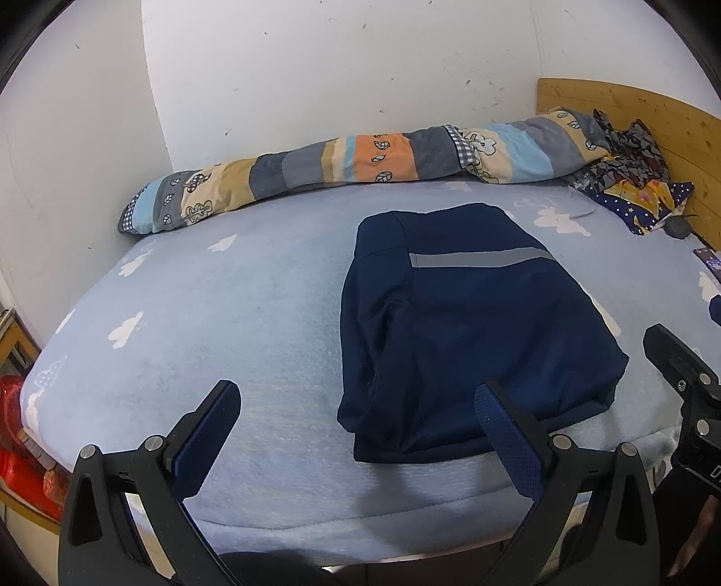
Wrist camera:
**Question:** By what amount is the spot at <394, 112> deeper than the dark navy garment located at <473, 325>? I need it in inches. Answer in JSON.
**Answer:** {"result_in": 32.2}

**Question:** Which is the closer of the two, the spot at <315, 394> or the light blue cloud-print bed located at <203, 316>? Answer in JSON.
**Answer:** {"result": "spot at <315, 394>"}

**Question:** From the camera's point of view, which is nearer: the spot at <475, 470> or the spot at <405, 322>? Answer in JSON.
**Answer:** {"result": "spot at <475, 470>"}

**Question:** What's the 3D distance the spot at <334, 431> to the dark navy garment located at <473, 325>? I need it in inches. Answer in JSON.
**Answer:** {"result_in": 6.1}

**Question:** Depth estimate for the spot at <467, 85>, please. I need it in inches. Answer in JSON.
**Answer:** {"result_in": 37.2}

